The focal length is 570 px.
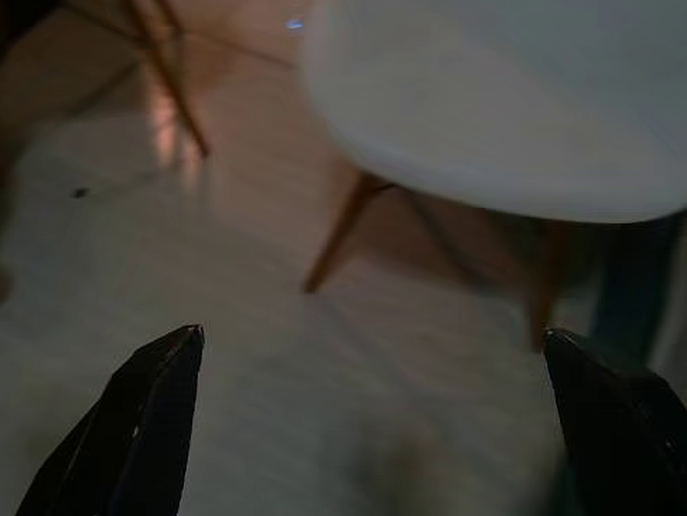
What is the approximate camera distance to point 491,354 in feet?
2.893

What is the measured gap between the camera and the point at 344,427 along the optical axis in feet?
2.706

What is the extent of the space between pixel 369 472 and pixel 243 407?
202mm

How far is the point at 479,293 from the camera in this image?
93.3cm

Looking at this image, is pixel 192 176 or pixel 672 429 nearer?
pixel 672 429

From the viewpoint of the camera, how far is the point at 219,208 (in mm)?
994

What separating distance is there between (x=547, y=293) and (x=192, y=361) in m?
0.866

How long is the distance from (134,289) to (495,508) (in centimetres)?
62.8

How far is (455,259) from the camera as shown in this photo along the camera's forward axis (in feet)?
3.163

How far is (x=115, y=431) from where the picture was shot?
2.98 inches

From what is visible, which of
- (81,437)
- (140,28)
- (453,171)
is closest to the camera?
(81,437)

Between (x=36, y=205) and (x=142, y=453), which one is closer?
(x=142, y=453)

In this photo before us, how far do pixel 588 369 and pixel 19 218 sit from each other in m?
1.047

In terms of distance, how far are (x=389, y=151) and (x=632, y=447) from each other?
1.610ft

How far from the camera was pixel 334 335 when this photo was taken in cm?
88.2

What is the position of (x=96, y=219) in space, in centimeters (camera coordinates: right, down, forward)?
(-41.8, -6.5, 96.0)

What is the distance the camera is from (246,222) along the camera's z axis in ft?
3.216

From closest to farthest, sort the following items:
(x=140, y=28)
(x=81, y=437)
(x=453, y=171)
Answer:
1. (x=81, y=437)
2. (x=453, y=171)
3. (x=140, y=28)

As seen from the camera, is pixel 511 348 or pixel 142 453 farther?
pixel 511 348

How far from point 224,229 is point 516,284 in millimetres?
494

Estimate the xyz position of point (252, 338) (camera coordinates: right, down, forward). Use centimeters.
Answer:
(-14.0, 12.3, 87.2)

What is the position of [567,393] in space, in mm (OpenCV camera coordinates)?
(40, 24, 103)

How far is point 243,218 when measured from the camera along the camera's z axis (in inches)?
38.80
